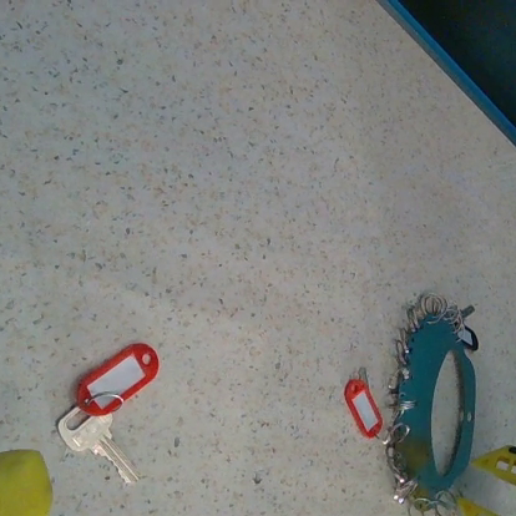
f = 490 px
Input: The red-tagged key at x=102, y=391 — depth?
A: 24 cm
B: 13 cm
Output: A
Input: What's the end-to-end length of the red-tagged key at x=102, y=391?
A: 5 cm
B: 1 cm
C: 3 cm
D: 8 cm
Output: A
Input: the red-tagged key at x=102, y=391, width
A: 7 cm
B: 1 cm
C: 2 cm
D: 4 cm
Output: C
